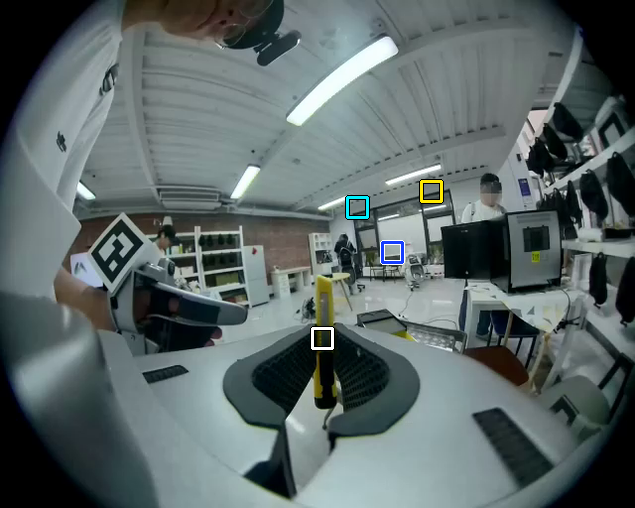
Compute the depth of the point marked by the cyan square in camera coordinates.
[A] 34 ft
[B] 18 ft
[B] 18 ft
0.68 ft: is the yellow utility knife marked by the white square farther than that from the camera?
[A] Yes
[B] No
[B] No
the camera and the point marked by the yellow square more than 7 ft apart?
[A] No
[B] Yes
[B] Yes
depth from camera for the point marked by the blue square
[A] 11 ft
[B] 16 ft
[B] 16 ft
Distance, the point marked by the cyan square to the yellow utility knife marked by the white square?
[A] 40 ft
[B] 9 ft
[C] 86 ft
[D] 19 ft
[D] 19 ft
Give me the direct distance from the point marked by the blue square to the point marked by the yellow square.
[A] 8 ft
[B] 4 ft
[A] 8 ft
